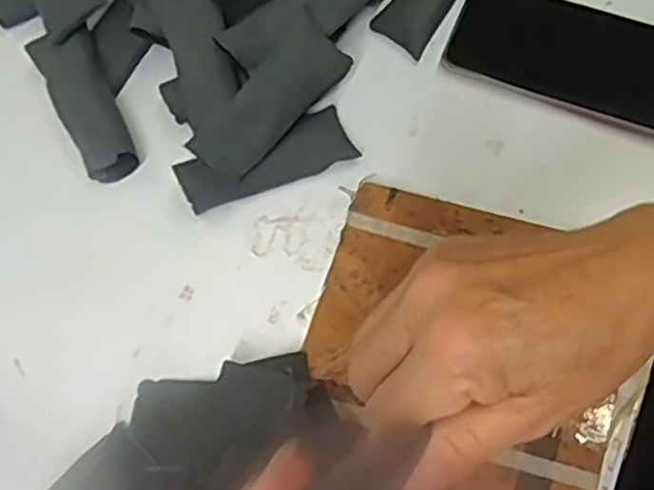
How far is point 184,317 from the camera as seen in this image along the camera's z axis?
44.6 centimetres

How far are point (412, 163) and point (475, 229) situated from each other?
2.62 inches

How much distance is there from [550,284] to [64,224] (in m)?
0.360

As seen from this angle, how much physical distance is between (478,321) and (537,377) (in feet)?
0.082

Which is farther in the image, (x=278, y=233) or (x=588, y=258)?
(x=278, y=233)

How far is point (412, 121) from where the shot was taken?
17.96 inches

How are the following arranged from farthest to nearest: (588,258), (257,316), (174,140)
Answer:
(174,140) > (257,316) > (588,258)

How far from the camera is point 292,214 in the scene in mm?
451

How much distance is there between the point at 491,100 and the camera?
443 mm

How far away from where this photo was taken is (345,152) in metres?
0.446

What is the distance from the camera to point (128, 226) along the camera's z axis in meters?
0.475

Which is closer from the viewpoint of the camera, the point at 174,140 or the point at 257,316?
the point at 257,316

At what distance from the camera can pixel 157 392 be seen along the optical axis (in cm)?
43.0

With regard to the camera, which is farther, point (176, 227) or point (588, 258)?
point (176, 227)

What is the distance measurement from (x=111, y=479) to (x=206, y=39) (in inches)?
10.03

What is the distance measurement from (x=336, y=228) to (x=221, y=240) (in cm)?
7.2

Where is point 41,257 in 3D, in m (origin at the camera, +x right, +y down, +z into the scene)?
(-0.169, 0.008, 0.482)

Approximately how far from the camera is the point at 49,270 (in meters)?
0.477

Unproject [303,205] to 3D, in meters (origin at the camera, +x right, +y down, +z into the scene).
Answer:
(-0.011, -0.025, 0.451)

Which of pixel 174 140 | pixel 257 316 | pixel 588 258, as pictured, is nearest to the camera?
pixel 588 258

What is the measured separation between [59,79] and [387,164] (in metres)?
0.211

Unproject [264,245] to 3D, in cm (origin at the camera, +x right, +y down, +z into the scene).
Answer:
(-3.4, 0.0, 45.1)

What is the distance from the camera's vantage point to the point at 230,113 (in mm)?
425
